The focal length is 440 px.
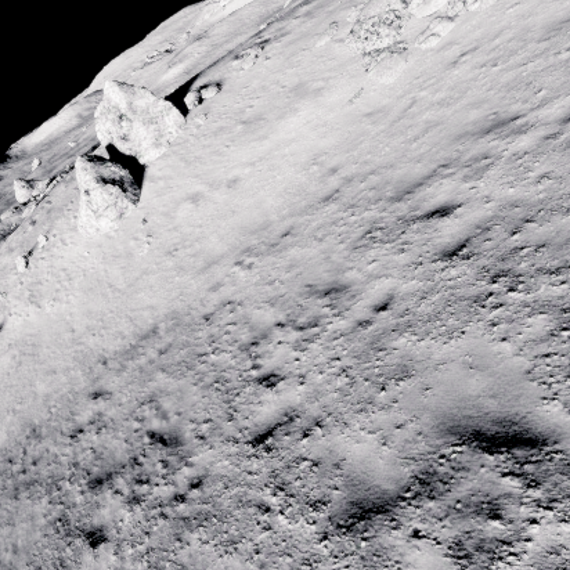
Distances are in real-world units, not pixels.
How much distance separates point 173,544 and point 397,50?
12.8m

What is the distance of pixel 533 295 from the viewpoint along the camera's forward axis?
571 cm

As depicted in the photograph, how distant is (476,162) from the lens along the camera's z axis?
805 cm

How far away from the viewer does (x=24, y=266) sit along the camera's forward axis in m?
18.5

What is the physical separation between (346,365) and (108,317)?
30.5 ft

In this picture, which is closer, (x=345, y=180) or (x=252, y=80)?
(x=345, y=180)

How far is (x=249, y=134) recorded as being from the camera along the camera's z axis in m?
15.0

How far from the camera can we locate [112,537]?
24.7ft

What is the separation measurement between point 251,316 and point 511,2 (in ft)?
30.6

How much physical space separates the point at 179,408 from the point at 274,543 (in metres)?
3.77

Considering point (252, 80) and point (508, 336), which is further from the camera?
point (252, 80)

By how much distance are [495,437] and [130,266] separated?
1261 cm

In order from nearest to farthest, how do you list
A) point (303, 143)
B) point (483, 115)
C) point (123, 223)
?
1. point (483, 115)
2. point (303, 143)
3. point (123, 223)

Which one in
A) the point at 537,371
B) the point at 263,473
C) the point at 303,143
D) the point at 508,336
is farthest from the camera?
the point at 303,143

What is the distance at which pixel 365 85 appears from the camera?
1260 cm

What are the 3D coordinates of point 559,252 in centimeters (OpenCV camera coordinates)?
(344, -43, 587)

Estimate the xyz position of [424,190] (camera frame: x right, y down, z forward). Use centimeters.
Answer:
(258, -180, 849)

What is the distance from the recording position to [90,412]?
35.3 ft

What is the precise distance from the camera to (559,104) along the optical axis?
7545mm

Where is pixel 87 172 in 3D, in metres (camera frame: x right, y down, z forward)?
(-7.57, -4.32, 16.20)

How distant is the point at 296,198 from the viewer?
11585mm

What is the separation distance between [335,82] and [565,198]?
9.11m
